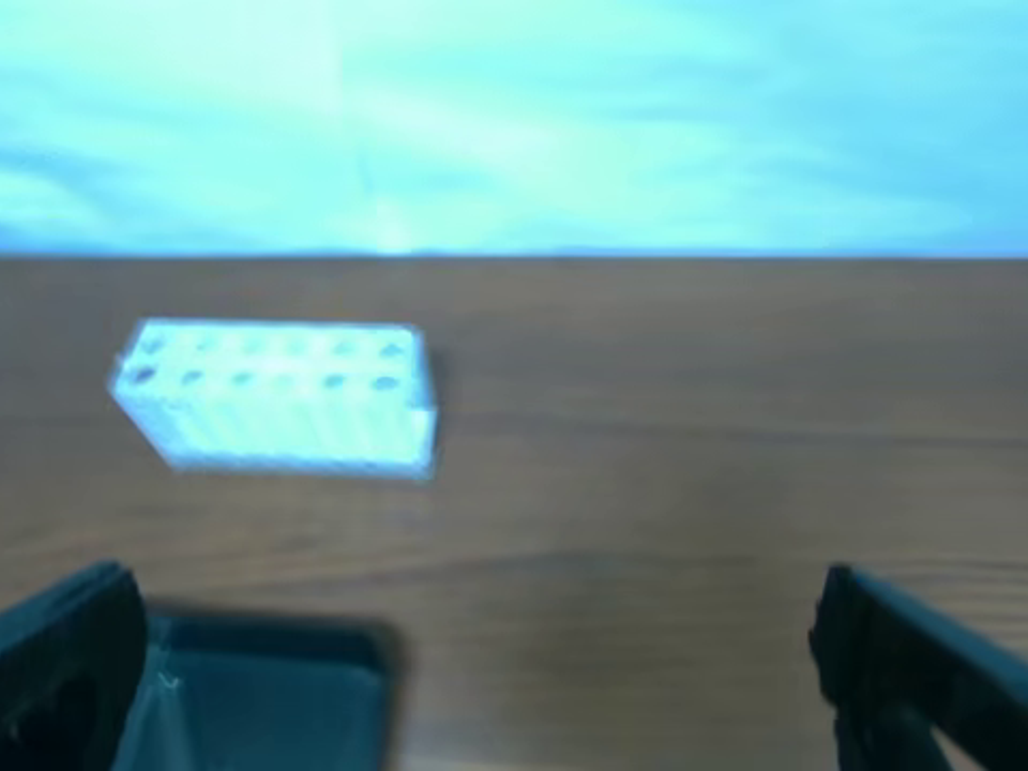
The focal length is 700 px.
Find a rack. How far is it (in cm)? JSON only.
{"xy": [285, 397], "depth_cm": 42.0}
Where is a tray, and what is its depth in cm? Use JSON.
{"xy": [258, 686], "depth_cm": 38.9}
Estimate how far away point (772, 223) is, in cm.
54.2
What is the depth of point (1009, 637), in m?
0.387
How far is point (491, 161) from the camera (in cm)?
51.2
